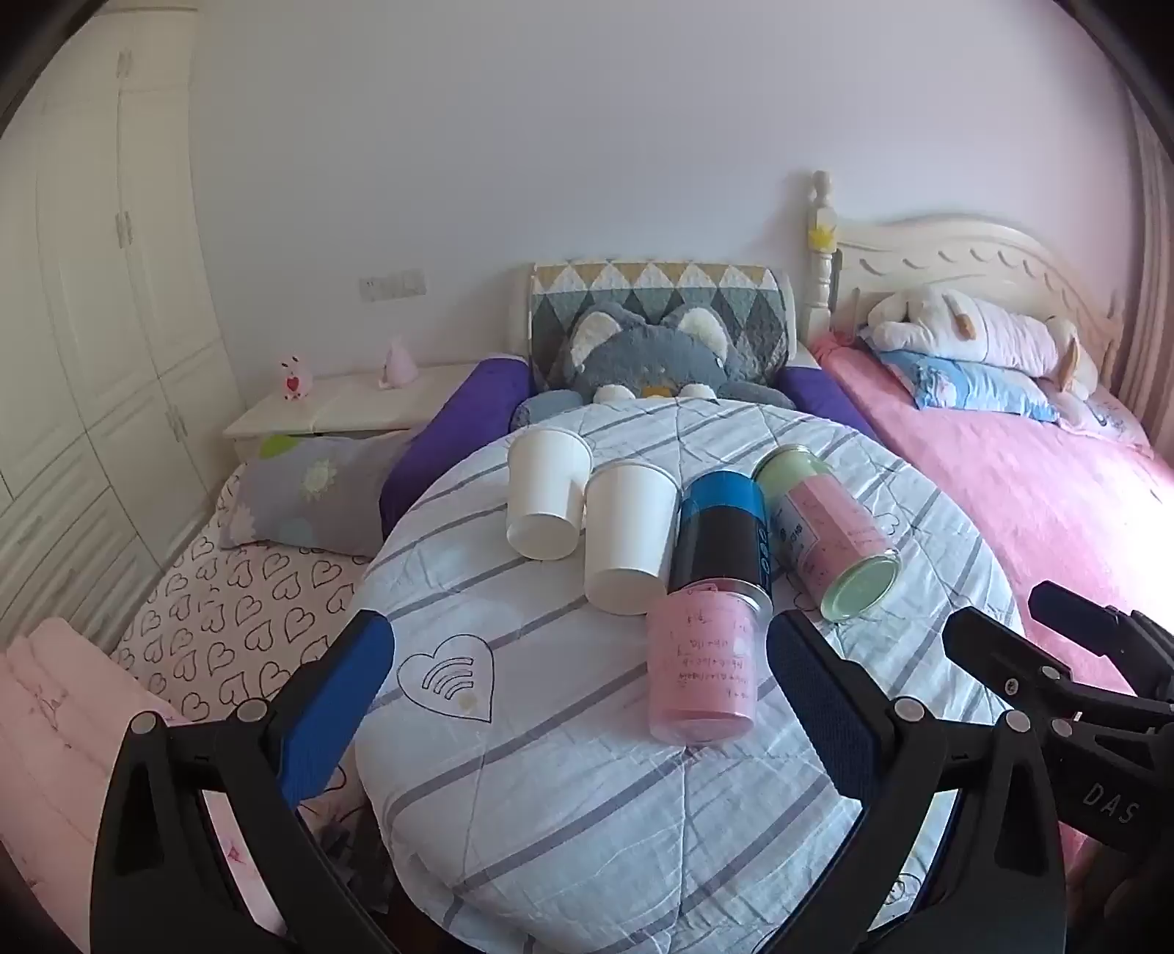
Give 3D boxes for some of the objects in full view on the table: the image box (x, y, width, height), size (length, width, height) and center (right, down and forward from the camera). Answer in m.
- pink can: [646, 589, 115, 156]; [0.065, 0.059, 0.059]; [0.059, 0.104, 0.213] m

